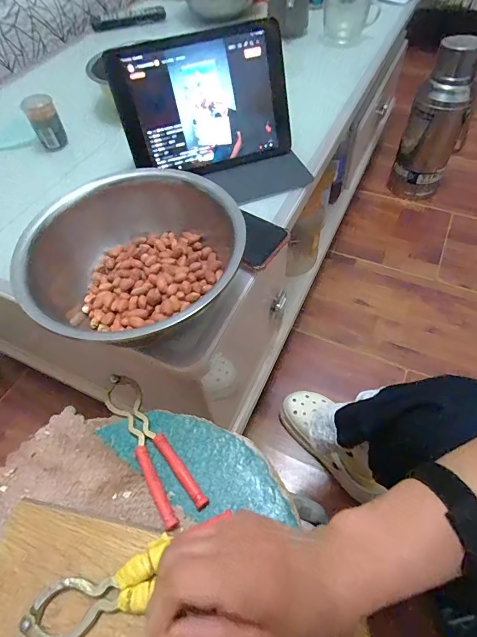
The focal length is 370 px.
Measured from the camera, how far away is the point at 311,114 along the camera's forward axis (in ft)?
3.480

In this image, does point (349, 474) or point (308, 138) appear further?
point (308, 138)

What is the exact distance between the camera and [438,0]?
1567 millimetres

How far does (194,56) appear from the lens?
494 mm

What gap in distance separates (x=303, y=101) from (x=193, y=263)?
84.9 cm

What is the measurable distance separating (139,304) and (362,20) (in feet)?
2.792

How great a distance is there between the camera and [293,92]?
1.012 m

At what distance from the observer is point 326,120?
1070 millimetres

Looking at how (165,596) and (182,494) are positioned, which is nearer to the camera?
(165,596)

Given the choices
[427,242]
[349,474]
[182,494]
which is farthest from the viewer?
[427,242]

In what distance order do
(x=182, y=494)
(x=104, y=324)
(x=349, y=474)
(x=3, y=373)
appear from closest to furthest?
1. (x=182, y=494)
2. (x=104, y=324)
3. (x=349, y=474)
4. (x=3, y=373)

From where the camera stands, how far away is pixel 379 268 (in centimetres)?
104.1

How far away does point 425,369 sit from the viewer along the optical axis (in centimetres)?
85.0

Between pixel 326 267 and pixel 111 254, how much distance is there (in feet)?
2.349

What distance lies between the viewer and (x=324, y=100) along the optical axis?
3.318 ft

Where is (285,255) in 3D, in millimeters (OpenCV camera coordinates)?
(109, -145, 849)

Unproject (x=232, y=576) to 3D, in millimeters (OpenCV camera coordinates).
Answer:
(-3, 136, 195)

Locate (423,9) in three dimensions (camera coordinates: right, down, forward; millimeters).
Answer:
(798, -1332, 1587)

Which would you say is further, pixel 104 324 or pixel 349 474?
pixel 349 474

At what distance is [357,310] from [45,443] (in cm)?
79.7

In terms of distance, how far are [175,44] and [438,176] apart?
0.976 metres

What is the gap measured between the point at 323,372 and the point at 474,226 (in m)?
0.696

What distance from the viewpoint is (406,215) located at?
3.810ft
